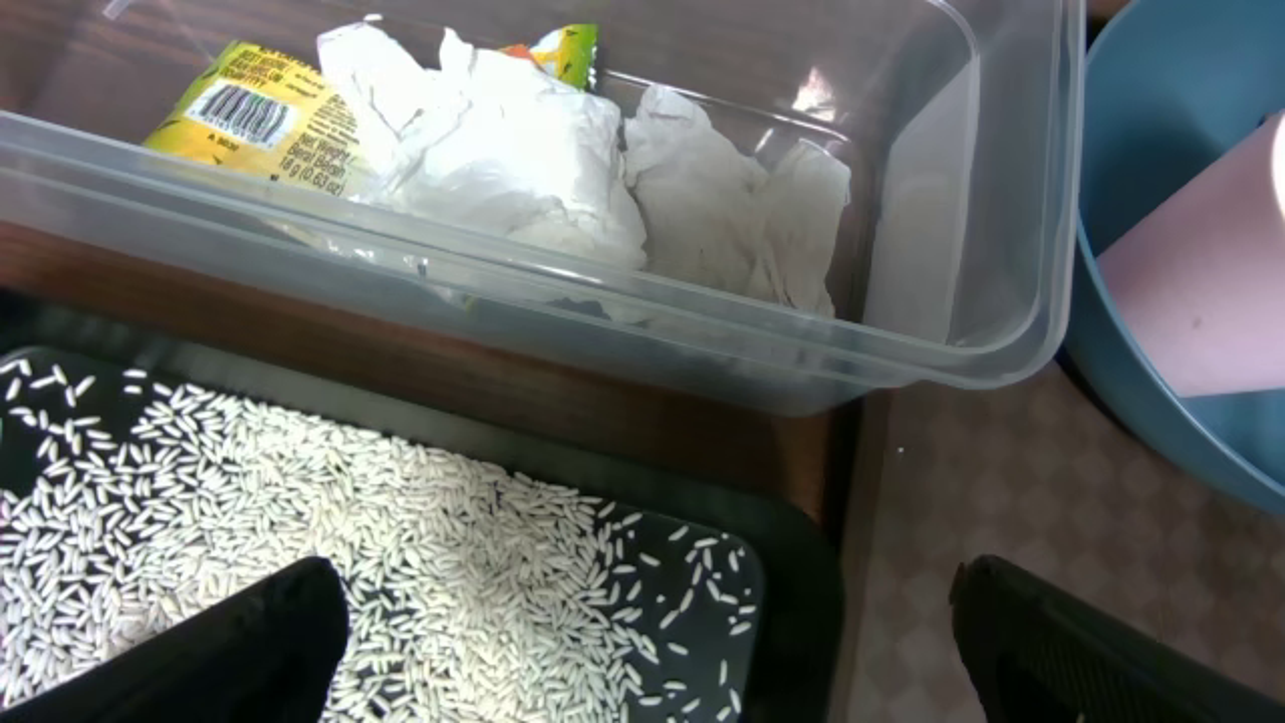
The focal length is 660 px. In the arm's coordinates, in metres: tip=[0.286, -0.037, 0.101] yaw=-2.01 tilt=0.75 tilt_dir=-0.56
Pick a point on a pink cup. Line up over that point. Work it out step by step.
Pink cup: pixel (1193, 268)
Where the gripper would land: (605, 573)
Error right in the picture ≈ 0.155 m
Error up in the picture ≈ 0.082 m
Picture right, in the arm's axes = (cos(yaw), sin(yaw)) = (cos(-2.01), sin(-2.01)) = (-0.425, -0.905)
Picture up, in the arm's axes = (-sin(yaw), cos(yaw)) = (0.905, -0.425)
Move = error right × picture right + error up × picture up = 0.155 × (-0.425, -0.905) + 0.082 × (0.905, -0.425) = (0.008, -0.175) m
Target = tip + move = (0.286, -0.037) + (0.008, -0.175) = (0.294, -0.212) m
Distance to move = √(0.008² + (-0.175)²) = 0.175 m
Lined up already (within 0.02 m)? 0.175 ≥ 0.02, so no
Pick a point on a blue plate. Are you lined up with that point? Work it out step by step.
Blue plate: pixel (1185, 77)
Where the gripper would land: (605, 573)
Error right in the picture ≈ 0.221 m
Error up in the picture ≈ 0.186 m
Picture right, in the arm's axes = (cos(yaw), sin(yaw)) = (cos(-2.01), sin(-2.01)) = (-0.425, -0.905)
Picture up, in the arm's axes = (-sin(yaw), cos(yaw)) = (0.905, -0.425)
Move = error right × picture right + error up × picture up = 0.221 × (-0.425, -0.905) + 0.186 × (0.905, -0.425) = (0.074, -0.279) m
Target = tip + move = (0.286, -0.037) + (0.074, -0.279) = (0.360, -0.316) m
Distance to move = √(0.074² + (-0.279)²) = 0.289 m
Lined up (within 0.02 m)? 0.289 ≥ 0.02, so no
